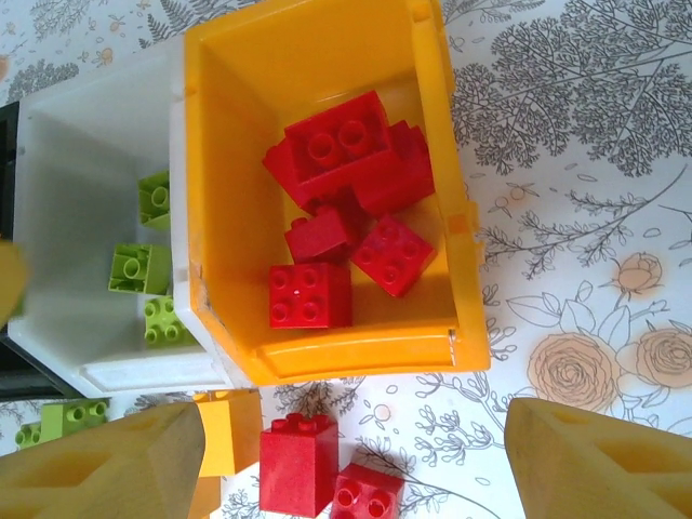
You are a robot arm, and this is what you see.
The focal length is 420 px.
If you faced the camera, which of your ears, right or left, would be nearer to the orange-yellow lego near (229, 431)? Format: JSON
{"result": "right"}
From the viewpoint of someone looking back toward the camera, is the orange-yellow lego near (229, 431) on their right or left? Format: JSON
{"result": "right"}
